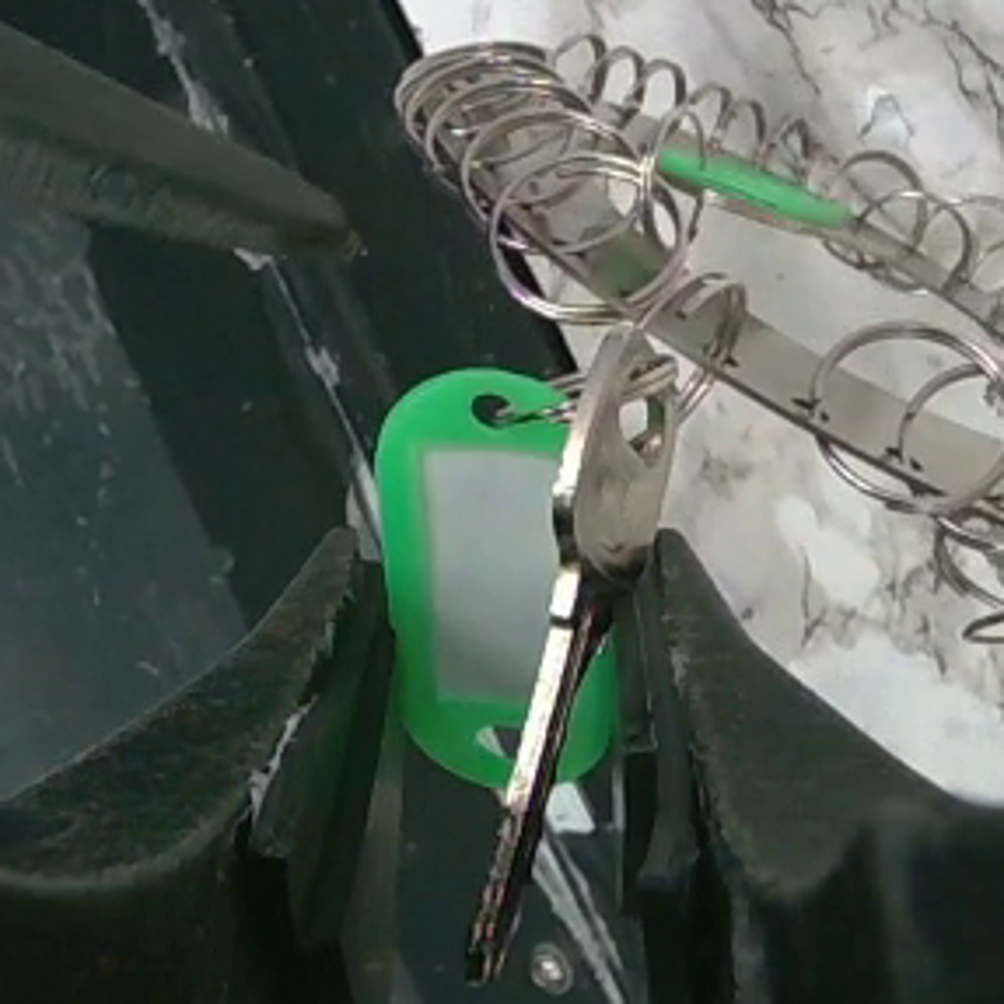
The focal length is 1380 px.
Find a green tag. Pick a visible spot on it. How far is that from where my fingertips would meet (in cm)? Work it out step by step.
Where the fingertips would meet: at (533, 557), depth ≈ 14.9 cm
Green tag: at (463, 488), depth ≈ 12.2 cm
Forward = object depth - fingertip depth = 12.2 - 14.9 = -2.7 cm
Right of the fingertips ≈ -0.5 cm
Down from the fingertips ≈ -1.0 cm
Straight-line distance = sqrt(forward^2 + right^2 + down^2) = sqrt((-2.7)^2 + (-0.5)^2 + (-1.0)^2) = 2.9 cm
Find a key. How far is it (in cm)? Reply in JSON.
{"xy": [613, 481], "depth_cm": 12.5}
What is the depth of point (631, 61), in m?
0.300
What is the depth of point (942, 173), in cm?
27.1
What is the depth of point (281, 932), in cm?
7.8
